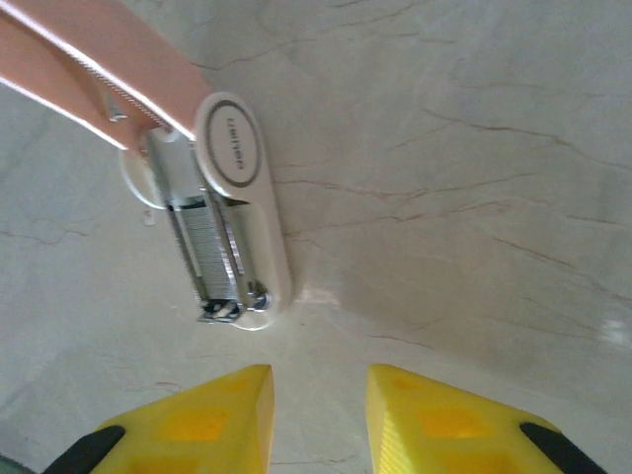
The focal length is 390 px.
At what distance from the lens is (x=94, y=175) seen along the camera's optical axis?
0.454 feet

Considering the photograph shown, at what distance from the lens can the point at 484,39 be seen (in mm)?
79

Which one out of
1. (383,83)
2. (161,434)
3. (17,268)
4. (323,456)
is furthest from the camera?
(17,268)

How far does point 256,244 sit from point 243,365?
0.051 metres

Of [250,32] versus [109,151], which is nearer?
[250,32]

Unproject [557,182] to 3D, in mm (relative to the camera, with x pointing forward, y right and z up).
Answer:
(81, 52, 12)

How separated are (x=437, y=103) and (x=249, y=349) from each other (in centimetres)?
9.5

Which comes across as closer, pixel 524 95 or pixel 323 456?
pixel 524 95

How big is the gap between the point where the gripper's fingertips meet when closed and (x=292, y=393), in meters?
0.040

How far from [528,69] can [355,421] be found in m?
0.106

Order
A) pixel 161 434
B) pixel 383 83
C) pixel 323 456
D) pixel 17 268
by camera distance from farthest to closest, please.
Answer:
pixel 17 268, pixel 323 456, pixel 383 83, pixel 161 434

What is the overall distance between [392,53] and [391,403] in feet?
0.242

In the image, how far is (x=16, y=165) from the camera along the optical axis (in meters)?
0.156

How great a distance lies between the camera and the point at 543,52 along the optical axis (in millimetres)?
76

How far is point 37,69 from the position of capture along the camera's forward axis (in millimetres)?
73

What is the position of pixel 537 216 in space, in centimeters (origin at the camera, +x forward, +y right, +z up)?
(8.4, 5.0, 0.5)

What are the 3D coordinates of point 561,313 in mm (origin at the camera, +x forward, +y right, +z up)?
(88, 57, -17)

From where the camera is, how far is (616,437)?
91mm

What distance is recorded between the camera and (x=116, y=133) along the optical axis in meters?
0.091

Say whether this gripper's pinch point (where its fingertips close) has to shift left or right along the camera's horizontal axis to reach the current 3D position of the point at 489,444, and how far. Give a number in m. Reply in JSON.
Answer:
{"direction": "right", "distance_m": 0.025}

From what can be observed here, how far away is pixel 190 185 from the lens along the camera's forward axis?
9.7 cm

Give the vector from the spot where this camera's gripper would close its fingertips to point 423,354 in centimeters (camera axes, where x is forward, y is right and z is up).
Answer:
(1.2, 2.9, 0.4)

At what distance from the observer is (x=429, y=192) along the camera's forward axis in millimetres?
92

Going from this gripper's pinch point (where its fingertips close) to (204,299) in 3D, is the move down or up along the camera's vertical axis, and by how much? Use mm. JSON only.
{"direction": "up", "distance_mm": 18}

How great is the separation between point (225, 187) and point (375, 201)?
0.123ft

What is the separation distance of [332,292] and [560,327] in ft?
0.185

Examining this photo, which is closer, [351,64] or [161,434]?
[161,434]
